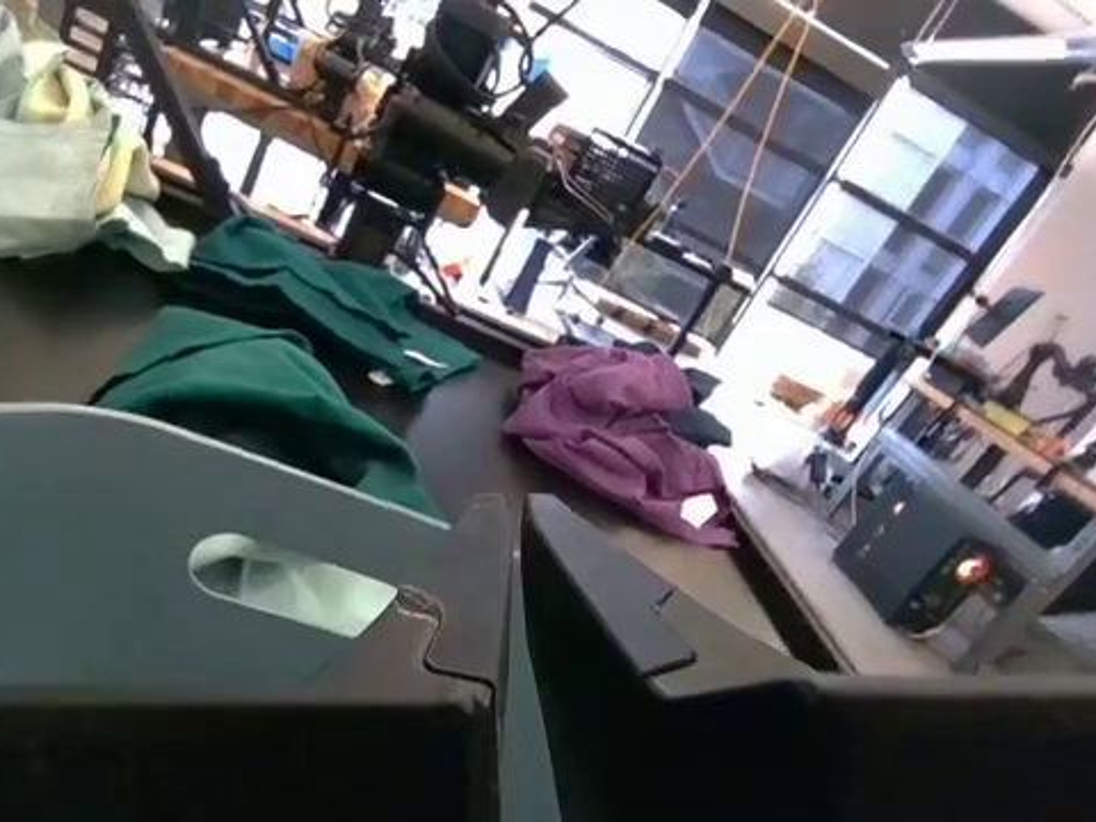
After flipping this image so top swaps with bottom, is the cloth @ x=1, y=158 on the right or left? left
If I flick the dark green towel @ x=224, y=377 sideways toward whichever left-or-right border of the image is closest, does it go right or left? left
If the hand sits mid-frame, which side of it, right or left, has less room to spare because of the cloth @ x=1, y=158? left
